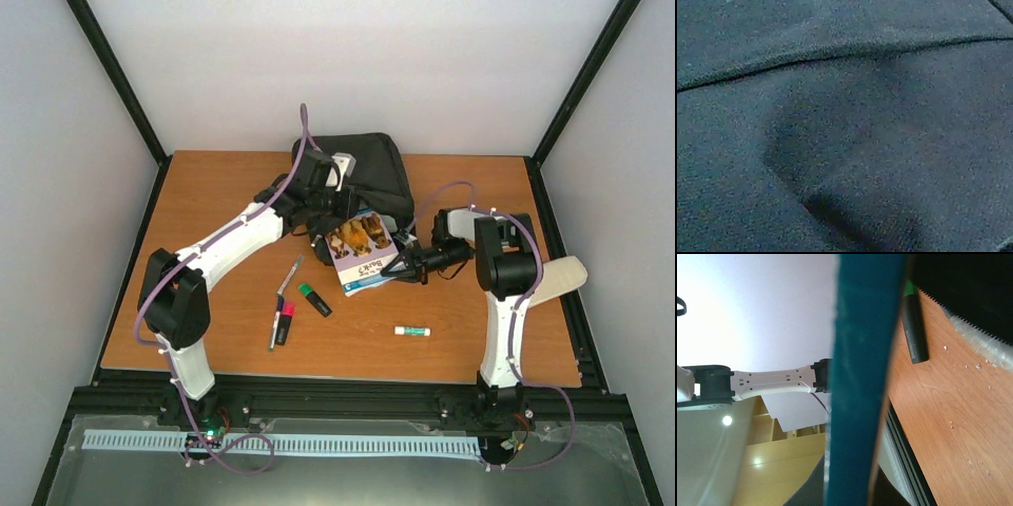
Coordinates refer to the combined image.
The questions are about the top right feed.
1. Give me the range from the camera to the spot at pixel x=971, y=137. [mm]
135 mm.
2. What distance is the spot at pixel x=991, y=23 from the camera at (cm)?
19.0 cm.
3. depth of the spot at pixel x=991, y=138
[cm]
13.0 cm.
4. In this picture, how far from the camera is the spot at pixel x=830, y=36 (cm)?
19.5 cm.
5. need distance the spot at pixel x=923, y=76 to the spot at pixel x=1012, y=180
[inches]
2.8 in.
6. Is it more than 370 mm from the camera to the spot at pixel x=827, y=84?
No.
